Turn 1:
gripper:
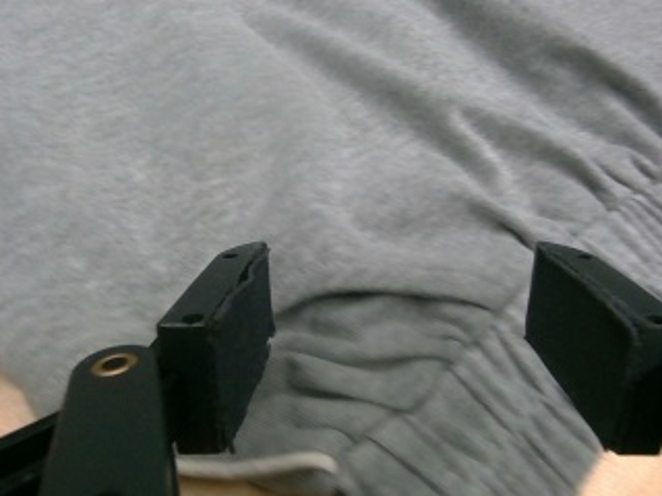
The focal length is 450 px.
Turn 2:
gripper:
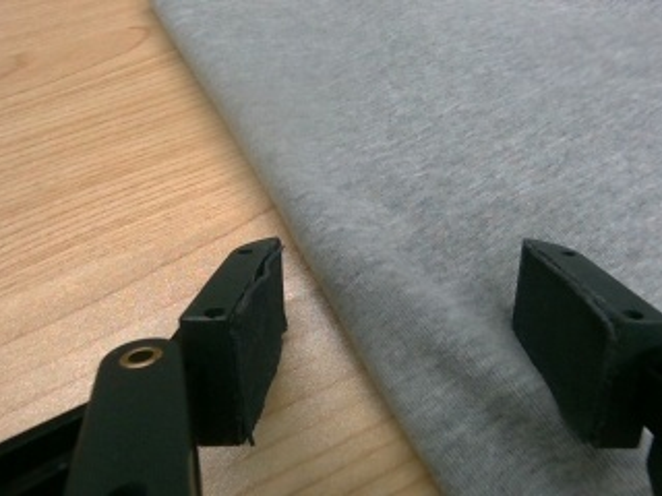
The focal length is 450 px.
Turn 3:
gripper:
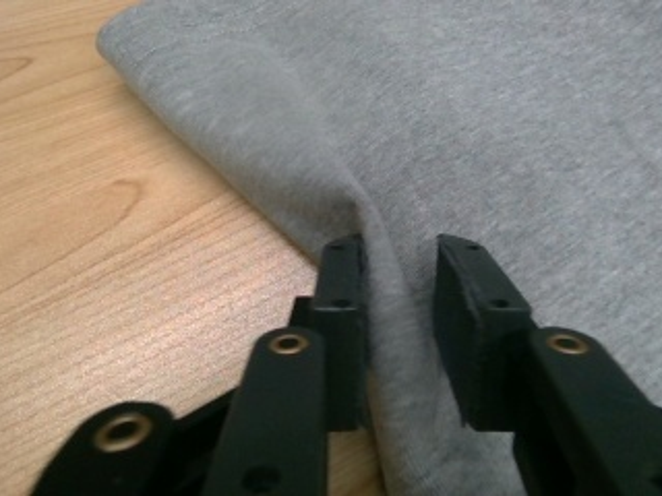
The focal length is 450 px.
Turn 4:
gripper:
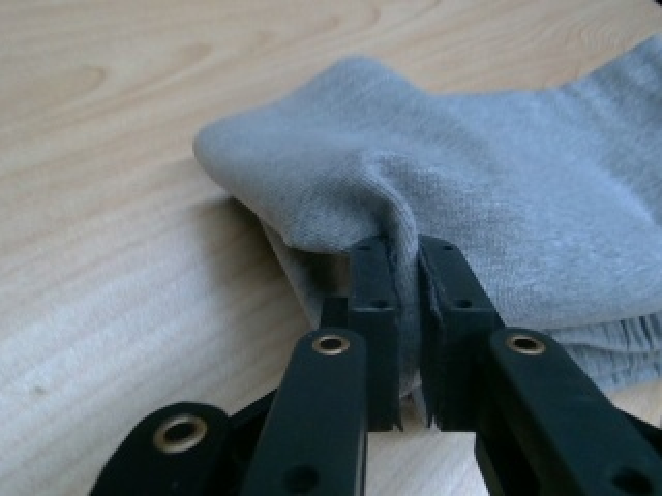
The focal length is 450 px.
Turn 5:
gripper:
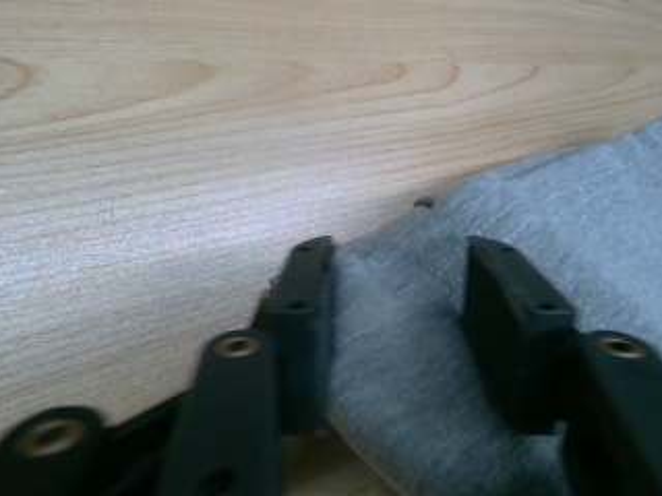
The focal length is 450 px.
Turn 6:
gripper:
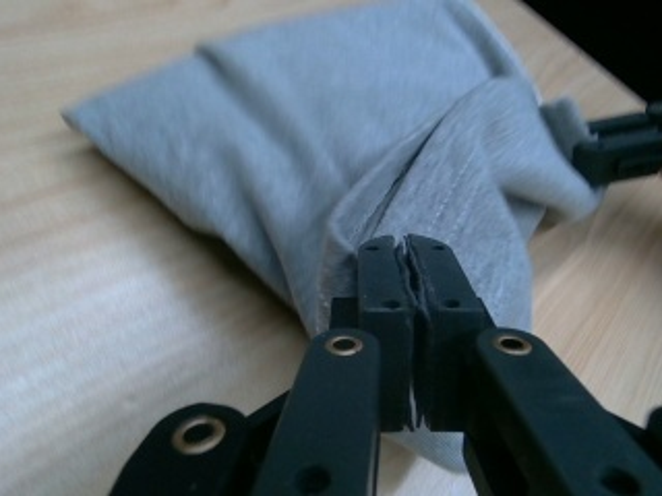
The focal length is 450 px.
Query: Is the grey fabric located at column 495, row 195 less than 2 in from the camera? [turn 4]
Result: no
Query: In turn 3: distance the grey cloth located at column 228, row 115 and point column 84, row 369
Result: distance from the grey cloth located at column 228, row 115 to point column 84, row 369 is roughly 2.8 in
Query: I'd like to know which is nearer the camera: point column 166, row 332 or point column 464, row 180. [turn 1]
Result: Between point column 166, row 332 and point column 464, row 180, the one more in the foreground is point column 166, row 332.
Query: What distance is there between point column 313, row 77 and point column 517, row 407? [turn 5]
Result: The Euclidean distance from point column 313, row 77 to point column 517, row 407 measures 5.4 in.
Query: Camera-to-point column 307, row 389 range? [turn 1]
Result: The depth of point column 307, row 389 is 3.8 in.
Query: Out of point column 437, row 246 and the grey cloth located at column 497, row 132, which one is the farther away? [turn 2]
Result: Checking point column 437, row 246 against the grey cloth located at column 497, row 132, the farther from the camera turns out to be the grey cloth located at column 497, row 132.
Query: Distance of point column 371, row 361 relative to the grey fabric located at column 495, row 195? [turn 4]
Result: The Euclidean distance from the grey fabric located at column 495, row 195 to point column 371, row 361 measures 2.8 in.
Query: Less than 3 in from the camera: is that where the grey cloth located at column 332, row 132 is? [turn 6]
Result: no
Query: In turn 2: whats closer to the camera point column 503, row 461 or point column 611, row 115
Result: Out of point column 503, row 461 and point column 611, row 115, closest to the camera is point column 503, row 461.
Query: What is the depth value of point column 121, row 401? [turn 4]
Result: The camera depth at point column 121, row 401 is 5.2 in.
